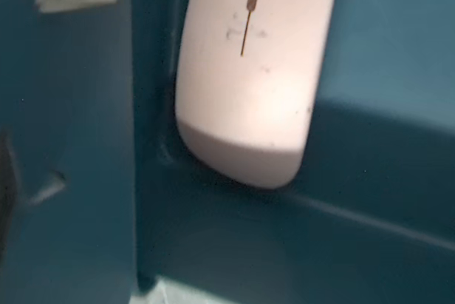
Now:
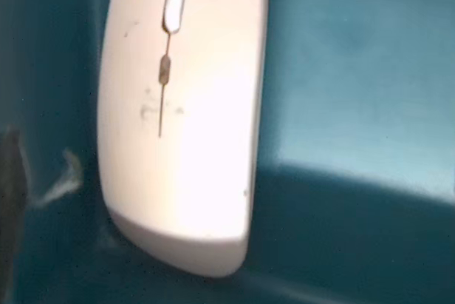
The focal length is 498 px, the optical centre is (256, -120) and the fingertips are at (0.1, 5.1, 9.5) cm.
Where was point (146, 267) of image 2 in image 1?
[200, 179]
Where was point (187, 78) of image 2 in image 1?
[271, 8]
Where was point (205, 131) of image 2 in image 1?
[282, 52]
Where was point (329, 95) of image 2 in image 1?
[382, 41]
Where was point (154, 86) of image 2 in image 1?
[241, 12]
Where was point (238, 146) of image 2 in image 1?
[303, 73]
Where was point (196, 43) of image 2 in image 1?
out of view
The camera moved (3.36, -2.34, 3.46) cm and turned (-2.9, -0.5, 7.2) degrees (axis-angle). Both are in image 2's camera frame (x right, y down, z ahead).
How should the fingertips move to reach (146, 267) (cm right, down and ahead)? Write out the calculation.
Same point in image 1: (200, 179)
Lens distortion: small
Without the rotation = (200, 179) rotated by (2.9, 0.5, -7.2) degrees = (241, 150)
Parallax in y = 150 - 267 = -117 px
Pixels from centre = 150 - (-120) = 270 px
Depth = (focal length · move down - pixels from centre · move ahead) / parallax = (498 · (-2.34) - 270 · 3.46) / (-117) = (-1165.32 - 934.2) / (-117) = -2099.52 / (-117) = 17.9 cm
Right of the camera ≈ -3.9 cm
Down from the camera ≈ 13.0 cm
From the fingertips = (right, down, depth) - fingertips = (-3.9, 13.0, 17.9) - (0.1, 5.1, 9.5) = (-4.0, 7.9, 8.4) cm
Is that point where the fingertips would close? no
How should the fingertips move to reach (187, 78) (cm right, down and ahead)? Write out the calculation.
Same point in image 1: (271, 8)
Lens distortion: small
Without the rotation = (271, 8) rotated by (2.9, 0.5, -7.2) degrees = (289, -22)
Parallax in x = 289 - 187 = 102 px
Pixels from centre = 289 - 256 = 33 px
Depth = (focal length · move right - pixels from centre · move ahead) / parallax = (498 · 3.36 - 33 · 3.46) / 102 = (1673.28 - 114.18) / 102 = 1559.1 / 102 = 15.3 cm
Right of the camera ≈ -2.1 cm
Down from the camera ≈ 5.7 cm
From the fingertips = (right, down, depth) - fingertips = (-2.1, 5.7, 15.3) - (0.1, 5.1, 9.5) = (-2.2, 0.6, 5.8) cm
Is that point where the fingertips would close? no
